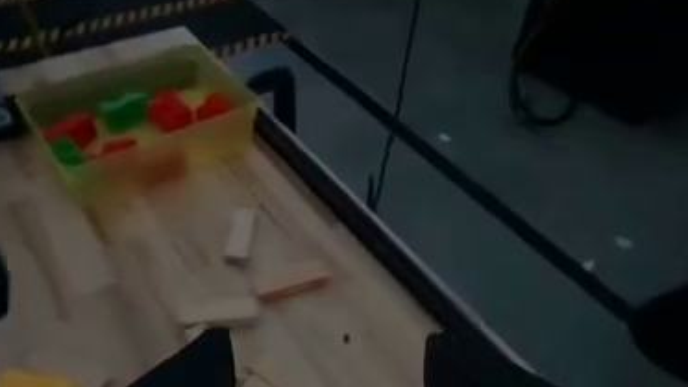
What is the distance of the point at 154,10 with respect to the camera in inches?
116.68

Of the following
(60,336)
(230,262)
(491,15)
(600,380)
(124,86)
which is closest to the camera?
(60,336)

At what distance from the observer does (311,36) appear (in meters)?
2.877

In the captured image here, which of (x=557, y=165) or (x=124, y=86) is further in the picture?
(x=557, y=165)

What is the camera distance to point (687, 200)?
7.059ft

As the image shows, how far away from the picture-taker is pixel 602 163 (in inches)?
89.82

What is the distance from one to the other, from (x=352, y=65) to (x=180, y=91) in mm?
1890

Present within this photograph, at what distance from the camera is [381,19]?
3.053 metres

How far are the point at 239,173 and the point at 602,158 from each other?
1.886 m

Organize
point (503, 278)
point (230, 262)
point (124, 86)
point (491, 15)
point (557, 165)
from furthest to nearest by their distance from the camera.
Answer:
point (491, 15) → point (557, 165) → point (503, 278) → point (124, 86) → point (230, 262)

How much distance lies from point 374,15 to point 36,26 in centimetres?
161.5

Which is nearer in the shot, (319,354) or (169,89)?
(319,354)

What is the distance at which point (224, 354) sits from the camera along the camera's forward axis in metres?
0.092

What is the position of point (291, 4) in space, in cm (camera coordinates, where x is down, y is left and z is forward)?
(-94.6, 27.5, 312.6)

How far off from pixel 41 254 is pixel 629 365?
1508mm

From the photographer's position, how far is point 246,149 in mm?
770

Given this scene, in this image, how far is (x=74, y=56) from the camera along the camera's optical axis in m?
0.919

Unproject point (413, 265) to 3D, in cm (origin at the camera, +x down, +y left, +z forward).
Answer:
(7.5, -7.0, 62.5)

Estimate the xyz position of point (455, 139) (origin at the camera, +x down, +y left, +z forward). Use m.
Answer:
(-0.194, -0.408, 2.328)

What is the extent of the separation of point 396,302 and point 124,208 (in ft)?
1.071

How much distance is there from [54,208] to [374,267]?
0.371 m

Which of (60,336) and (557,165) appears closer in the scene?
(60,336)

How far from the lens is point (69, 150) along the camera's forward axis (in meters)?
0.687
